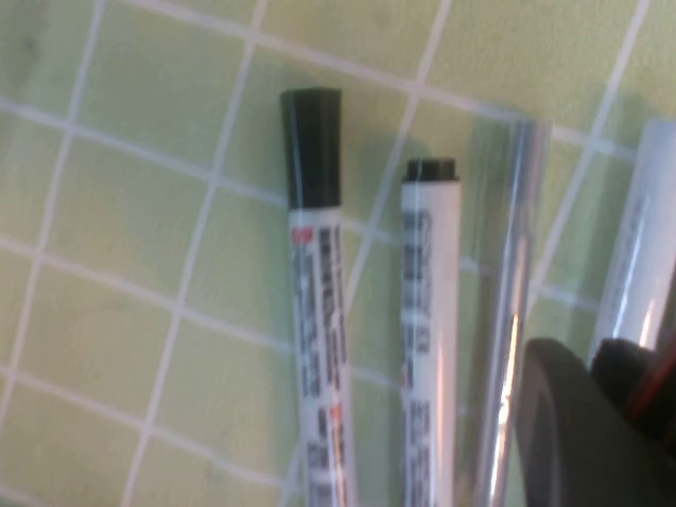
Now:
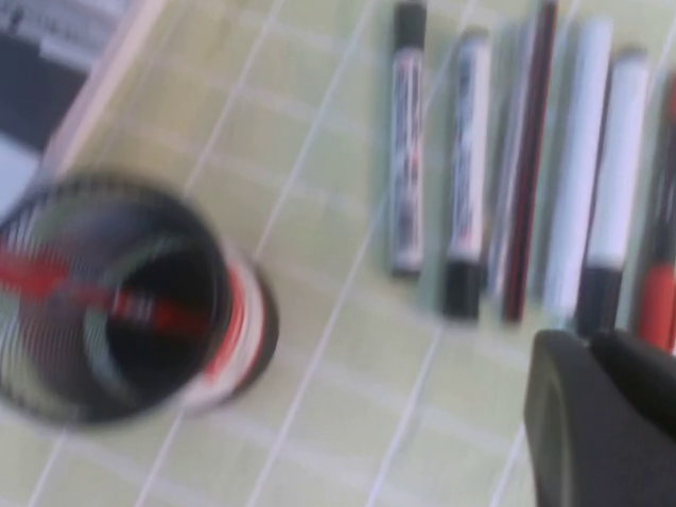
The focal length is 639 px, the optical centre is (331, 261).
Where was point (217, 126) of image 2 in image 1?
[19, 328]
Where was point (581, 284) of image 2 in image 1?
out of view
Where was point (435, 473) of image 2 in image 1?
out of view
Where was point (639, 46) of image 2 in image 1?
out of view
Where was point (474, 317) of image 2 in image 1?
out of view
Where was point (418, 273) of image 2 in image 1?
out of view
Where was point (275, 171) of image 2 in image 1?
[123, 402]
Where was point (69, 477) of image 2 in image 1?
out of view
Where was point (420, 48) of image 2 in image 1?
[334, 199]
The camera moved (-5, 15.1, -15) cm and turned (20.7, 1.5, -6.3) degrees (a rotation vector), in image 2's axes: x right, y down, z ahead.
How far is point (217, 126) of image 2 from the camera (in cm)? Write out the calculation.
In image 1: (19, 328)
Lens distortion: small
With the camera's turn undone = (19, 328) rotated by (-20.7, -1.5, 6.3) degrees = (-55, 542)
Disparity in y = 542 - 126 = 416 px
Pixels from centre = 542 - 261 = 281 px
Depth = (focal length · move down - pixels from centre · move ahead) / disparity = (639 · 15.1 - 281 · (-15)) / 416 = (9648.9 - (-4215)) / 416 = 13863.9 / 416 = 33.3 cm
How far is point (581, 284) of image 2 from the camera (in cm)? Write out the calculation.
In image 1: out of view, so can't triangulate
Estimated depth ≈ 28.2 cm
